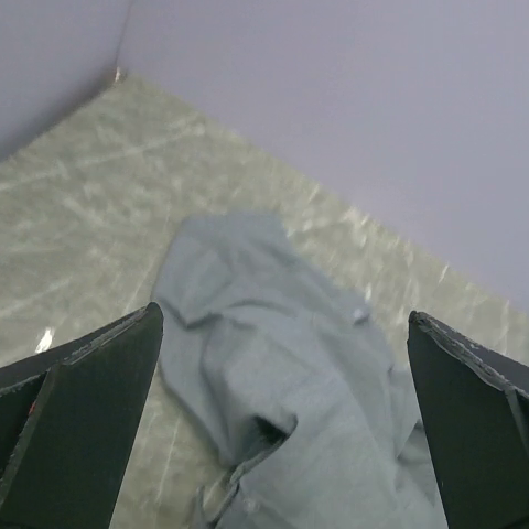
1. The grey cloth at (276,357): left or right of the hand?
A. right
B. left
B
2. What's the along-axis gap between the gripper tips and the grey cloth at (276,357)?
A. 0.024 m
B. 0.058 m
C. 0.038 m
D. 0.090 m
D
